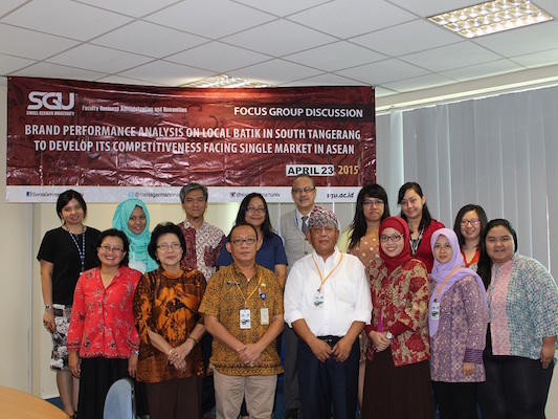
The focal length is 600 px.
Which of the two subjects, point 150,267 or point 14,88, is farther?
point 14,88

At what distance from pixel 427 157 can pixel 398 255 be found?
2.71 meters

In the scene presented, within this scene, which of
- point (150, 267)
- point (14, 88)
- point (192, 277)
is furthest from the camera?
point (14, 88)

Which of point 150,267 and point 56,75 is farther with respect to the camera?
point 56,75

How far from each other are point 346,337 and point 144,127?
9.86 ft

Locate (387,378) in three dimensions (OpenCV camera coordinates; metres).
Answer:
(0.61, 0.95, 3.34)

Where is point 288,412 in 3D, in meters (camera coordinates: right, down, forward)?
(0.07, 1.46, 4.30)

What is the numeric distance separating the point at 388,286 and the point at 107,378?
1795 mm

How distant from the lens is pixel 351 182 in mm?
5676

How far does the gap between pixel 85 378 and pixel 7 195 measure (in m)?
2.25

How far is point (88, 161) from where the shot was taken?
5341mm

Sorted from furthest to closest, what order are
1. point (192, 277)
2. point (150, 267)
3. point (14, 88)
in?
point (14, 88)
point (150, 267)
point (192, 277)

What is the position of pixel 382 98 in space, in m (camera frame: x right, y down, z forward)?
(1.09, -1.16, 6.25)

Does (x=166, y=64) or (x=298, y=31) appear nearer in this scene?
(x=298, y=31)

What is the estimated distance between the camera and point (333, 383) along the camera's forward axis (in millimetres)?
3463

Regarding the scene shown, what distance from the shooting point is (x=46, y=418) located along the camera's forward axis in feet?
7.57

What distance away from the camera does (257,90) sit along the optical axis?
5595 mm

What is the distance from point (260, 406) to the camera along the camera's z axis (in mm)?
3489

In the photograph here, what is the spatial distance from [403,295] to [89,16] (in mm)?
2612

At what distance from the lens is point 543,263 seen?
16.6 feet

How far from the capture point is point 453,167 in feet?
18.6

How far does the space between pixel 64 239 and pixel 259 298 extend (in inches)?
65.1

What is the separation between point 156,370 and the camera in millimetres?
3435
